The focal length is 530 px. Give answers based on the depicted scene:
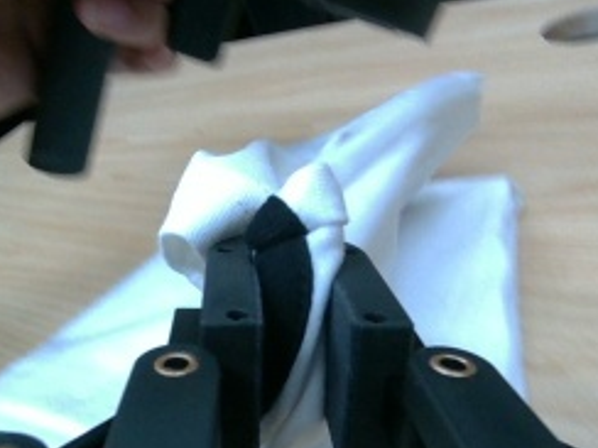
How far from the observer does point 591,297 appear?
185 millimetres

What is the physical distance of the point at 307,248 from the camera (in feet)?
0.32

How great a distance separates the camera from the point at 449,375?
69mm

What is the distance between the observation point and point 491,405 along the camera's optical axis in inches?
2.49

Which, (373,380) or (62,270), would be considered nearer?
(373,380)

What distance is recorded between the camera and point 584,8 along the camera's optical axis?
367mm

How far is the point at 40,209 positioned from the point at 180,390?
36.8 cm

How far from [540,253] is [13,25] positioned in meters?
0.21

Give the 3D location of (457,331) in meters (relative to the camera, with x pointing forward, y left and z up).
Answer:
(0.177, -0.050, -0.035)

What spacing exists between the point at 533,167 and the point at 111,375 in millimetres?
203

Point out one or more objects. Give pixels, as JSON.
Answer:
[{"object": "white cloth", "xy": [398, 246]}]

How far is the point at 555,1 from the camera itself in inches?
15.43

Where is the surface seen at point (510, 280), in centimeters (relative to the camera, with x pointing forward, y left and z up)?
(19.1, -7.1, -1.9)

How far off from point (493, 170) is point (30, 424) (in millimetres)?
226

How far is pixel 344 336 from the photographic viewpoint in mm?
78

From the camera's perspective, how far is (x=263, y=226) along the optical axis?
0.10 meters

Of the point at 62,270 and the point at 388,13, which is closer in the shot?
the point at 388,13

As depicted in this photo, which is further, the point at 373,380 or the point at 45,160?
the point at 45,160
